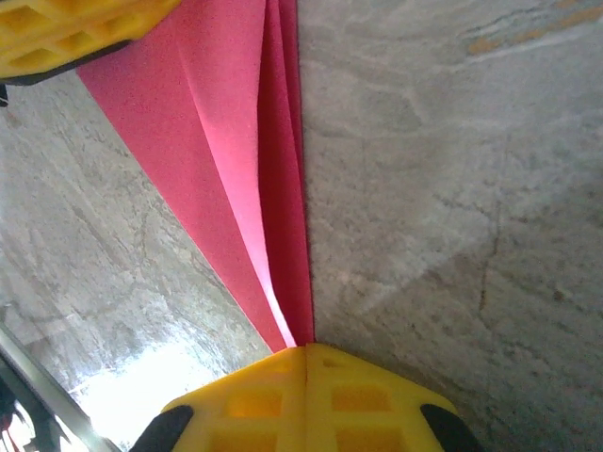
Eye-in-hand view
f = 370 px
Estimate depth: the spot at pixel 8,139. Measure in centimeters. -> The spot at pixel 8,139 sits about 19.8 cm away.
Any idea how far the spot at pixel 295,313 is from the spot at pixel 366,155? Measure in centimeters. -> Around 4.4 cm, point to point.
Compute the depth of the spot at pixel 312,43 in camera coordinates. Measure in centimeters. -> Roughly 7.6 cm from the viewpoint.
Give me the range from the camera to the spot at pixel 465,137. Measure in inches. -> About 2.4 in from the camera.
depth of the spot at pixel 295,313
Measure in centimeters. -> Roughly 9.4 cm from the viewpoint.
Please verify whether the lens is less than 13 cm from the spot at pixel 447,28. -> Yes.
